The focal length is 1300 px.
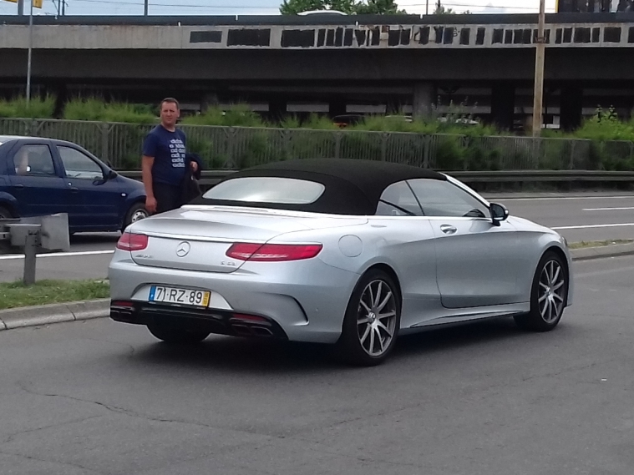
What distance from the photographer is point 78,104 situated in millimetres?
31885

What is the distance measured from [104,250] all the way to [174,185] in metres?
5.80

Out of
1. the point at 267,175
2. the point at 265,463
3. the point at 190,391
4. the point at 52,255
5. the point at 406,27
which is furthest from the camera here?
the point at 406,27

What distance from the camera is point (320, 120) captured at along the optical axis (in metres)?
38.8

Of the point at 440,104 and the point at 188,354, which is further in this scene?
the point at 440,104

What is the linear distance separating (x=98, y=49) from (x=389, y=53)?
41.2 feet

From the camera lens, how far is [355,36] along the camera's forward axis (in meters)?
53.3

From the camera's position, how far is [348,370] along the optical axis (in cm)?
907

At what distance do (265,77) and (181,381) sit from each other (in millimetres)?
48963

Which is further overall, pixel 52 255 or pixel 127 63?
pixel 127 63

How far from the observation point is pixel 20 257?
16.3m

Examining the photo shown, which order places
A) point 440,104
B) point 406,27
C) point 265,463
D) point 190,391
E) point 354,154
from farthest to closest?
point 440,104 > point 406,27 > point 354,154 > point 190,391 > point 265,463

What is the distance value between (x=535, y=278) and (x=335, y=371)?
2787 mm

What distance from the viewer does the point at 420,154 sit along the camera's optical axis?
38387mm

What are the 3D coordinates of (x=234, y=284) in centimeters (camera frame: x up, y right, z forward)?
(-31, -54, 853)

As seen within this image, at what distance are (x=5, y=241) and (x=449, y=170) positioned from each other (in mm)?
26961

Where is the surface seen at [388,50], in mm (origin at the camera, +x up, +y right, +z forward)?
(7822, 2969, 54345)

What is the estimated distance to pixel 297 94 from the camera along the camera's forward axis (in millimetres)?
76650

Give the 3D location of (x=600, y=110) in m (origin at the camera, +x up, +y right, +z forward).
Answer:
(5.02, 11.21, 51.38)

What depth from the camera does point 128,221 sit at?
18671 millimetres

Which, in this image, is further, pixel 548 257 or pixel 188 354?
pixel 548 257

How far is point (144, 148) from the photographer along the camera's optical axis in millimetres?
12211

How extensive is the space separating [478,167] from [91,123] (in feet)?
47.5
